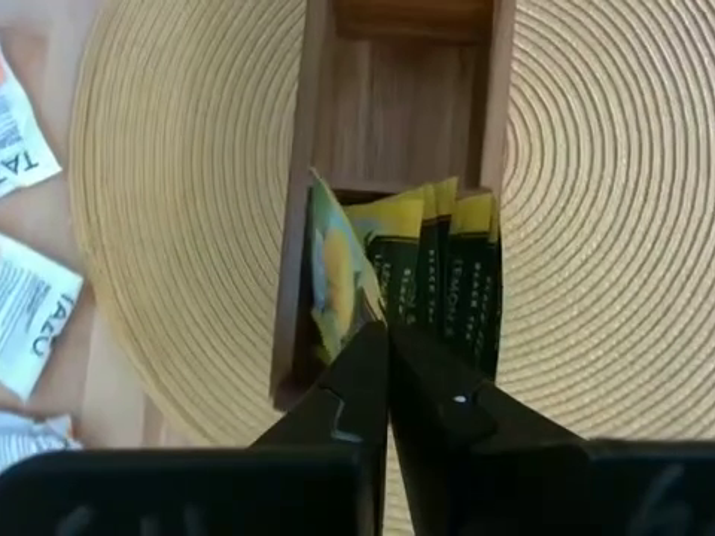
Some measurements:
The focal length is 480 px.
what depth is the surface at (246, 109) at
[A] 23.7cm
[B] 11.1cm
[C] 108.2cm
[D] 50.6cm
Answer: A
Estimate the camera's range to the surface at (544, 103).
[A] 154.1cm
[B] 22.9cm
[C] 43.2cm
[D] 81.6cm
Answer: B
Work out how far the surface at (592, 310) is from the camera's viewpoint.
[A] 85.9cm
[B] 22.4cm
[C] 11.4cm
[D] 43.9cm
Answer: B
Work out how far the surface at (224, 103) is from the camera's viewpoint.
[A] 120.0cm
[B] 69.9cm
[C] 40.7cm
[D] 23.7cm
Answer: D
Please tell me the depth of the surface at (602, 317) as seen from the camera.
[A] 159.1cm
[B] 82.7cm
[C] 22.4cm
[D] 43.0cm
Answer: C
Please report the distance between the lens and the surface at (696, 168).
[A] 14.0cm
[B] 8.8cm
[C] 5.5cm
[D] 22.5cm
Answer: D
